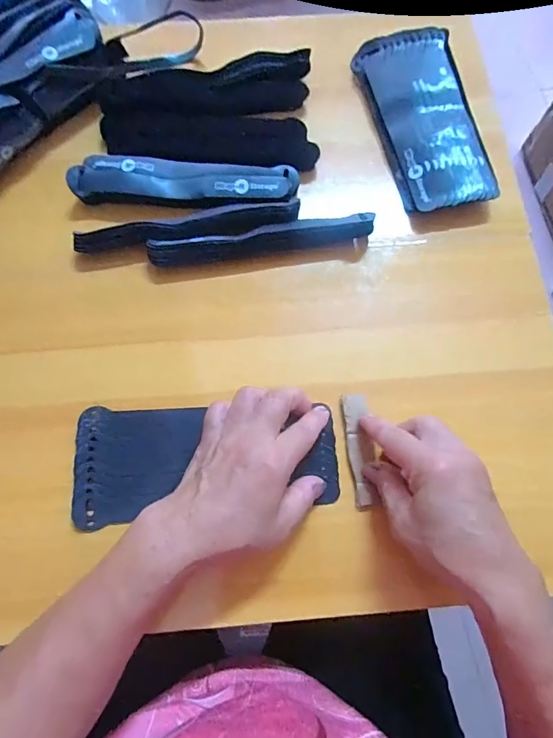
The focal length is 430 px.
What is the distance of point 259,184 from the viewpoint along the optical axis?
381 mm

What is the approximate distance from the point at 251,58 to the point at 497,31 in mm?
1080

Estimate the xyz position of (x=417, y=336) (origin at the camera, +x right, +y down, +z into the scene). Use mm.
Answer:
(128, -30, 388)

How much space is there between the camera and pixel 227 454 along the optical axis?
0.287 meters

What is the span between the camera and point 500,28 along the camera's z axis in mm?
1111

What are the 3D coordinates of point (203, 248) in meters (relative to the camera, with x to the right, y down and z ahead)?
(-0.066, -0.108, 0.384)

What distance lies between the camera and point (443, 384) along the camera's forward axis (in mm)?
386

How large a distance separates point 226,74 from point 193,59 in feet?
0.194

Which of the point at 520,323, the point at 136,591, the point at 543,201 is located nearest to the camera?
the point at 136,591

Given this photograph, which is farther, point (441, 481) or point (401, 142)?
point (401, 142)

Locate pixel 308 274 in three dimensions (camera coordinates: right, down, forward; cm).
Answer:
(2.9, -8.6, 39.1)

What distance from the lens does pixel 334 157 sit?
42.8 cm

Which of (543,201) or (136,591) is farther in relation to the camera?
(543,201)

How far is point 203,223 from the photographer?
0.375 m

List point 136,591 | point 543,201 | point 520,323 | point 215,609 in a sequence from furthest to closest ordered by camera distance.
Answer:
point 543,201, point 520,323, point 215,609, point 136,591

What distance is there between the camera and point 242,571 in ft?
1.020

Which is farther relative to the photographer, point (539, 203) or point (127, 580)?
point (539, 203)

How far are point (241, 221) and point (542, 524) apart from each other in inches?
14.32

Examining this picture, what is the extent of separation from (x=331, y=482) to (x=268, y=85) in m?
0.387

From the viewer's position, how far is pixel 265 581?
315 mm

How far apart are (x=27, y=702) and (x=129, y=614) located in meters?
0.064

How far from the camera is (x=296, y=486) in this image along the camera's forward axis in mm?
308

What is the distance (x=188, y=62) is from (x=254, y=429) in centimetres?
40.2
